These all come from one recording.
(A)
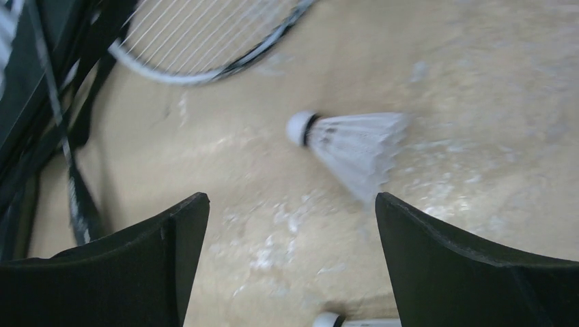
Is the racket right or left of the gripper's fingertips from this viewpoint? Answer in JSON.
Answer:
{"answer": "left"}
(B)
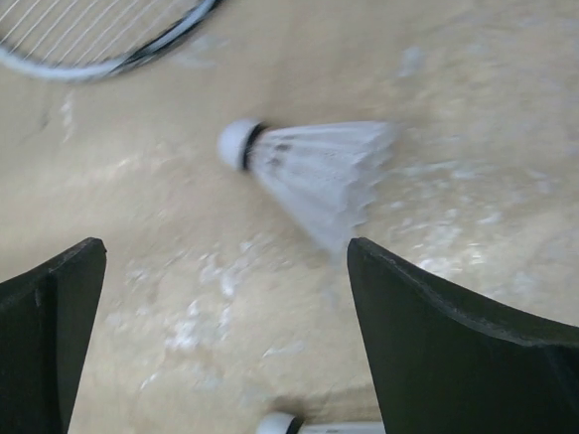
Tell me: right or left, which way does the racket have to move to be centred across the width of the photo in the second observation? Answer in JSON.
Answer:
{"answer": "right"}
